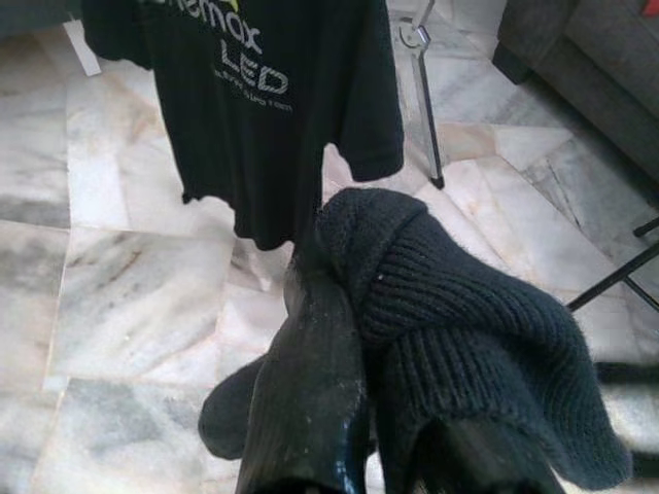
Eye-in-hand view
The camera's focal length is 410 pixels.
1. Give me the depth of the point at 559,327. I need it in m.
Depth: 0.064 metres.
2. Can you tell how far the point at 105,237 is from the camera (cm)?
Roughly 89.2 centimetres.
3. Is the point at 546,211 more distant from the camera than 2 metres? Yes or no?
no
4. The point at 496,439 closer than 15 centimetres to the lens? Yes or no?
yes
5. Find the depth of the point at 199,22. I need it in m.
Estimated at 0.449 metres.
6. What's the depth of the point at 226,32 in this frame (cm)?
Roughly 44.3 centimetres from the viewpoint.
